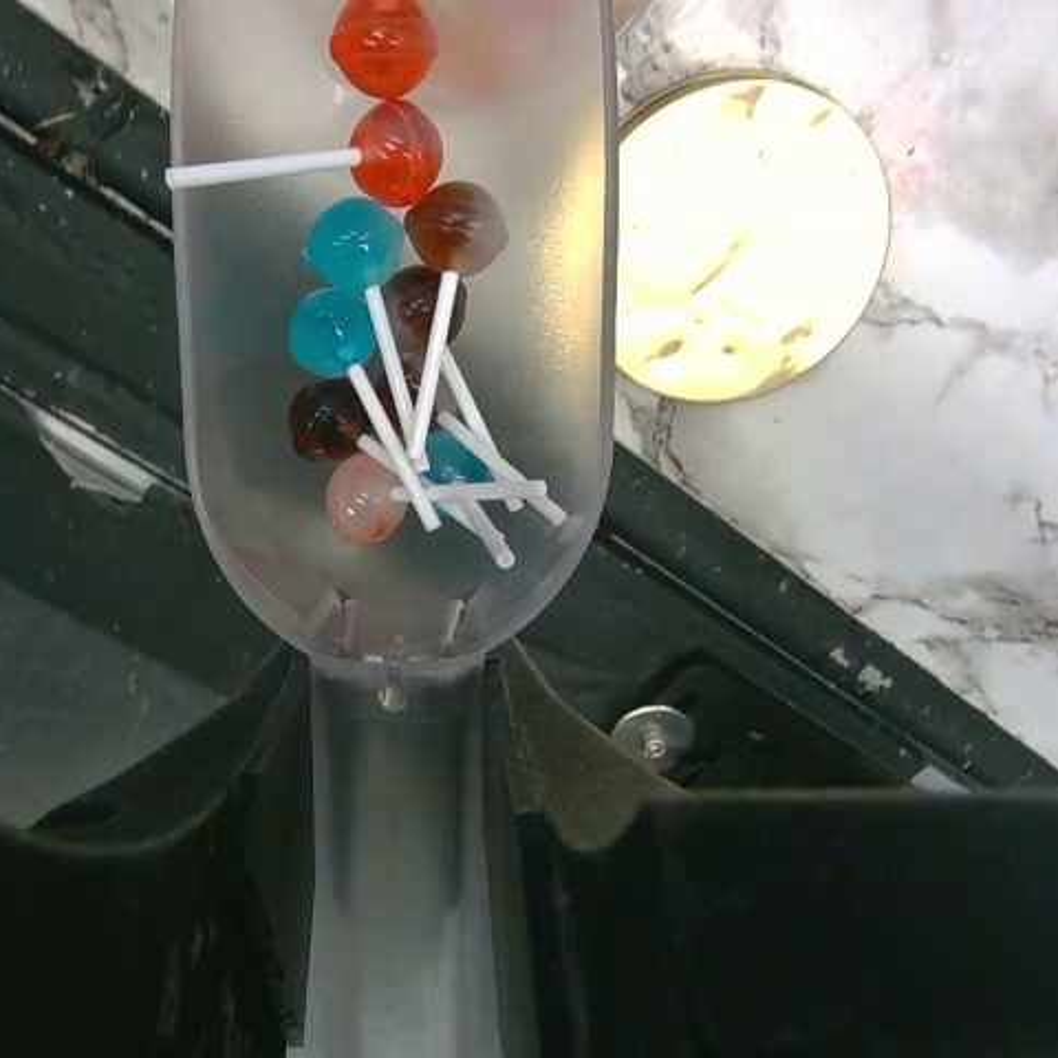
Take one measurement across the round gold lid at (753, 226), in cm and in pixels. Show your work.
Real size ≈ 8.0 cm
Endpoints: (753, 76), (753, 395)
Size in the image = 395 − 76 = 319 px
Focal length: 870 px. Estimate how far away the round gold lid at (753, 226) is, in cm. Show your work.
Depth = focal length × real size ÷ size in the image = 870 × 8.0 ÷ 319 = 21.8 cm
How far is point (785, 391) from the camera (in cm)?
25.2
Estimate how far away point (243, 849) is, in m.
0.073
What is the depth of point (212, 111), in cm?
11.5
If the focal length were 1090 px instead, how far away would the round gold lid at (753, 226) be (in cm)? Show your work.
Depth = focal length × real size ÷ size in the image = 1090 × 8.0 ÷ 319 = 27.3 cm
